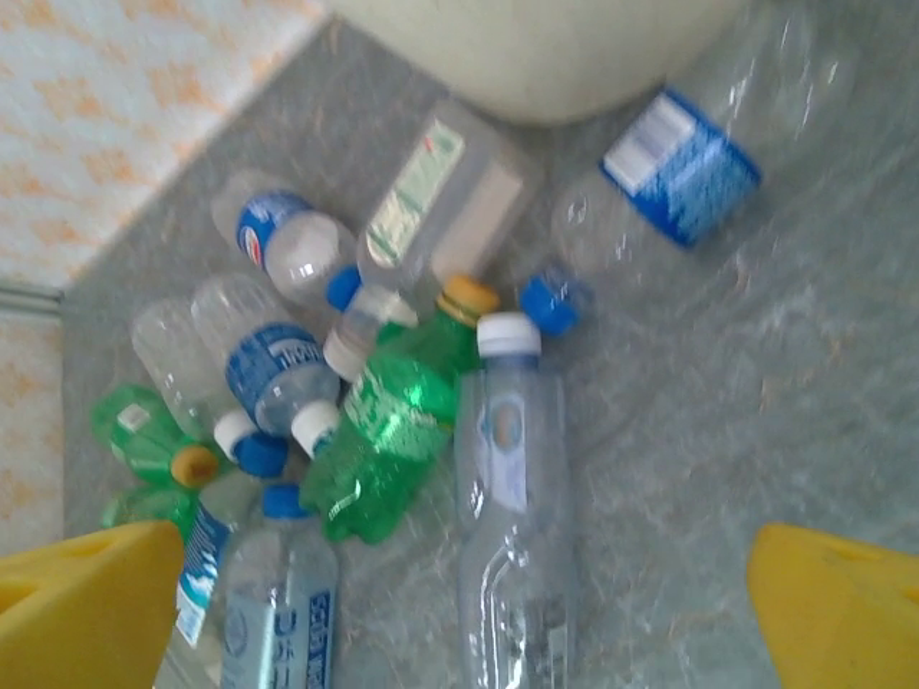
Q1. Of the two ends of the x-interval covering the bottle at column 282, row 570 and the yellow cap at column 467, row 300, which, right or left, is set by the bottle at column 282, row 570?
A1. left

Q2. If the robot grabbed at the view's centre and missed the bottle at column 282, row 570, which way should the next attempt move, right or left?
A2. left

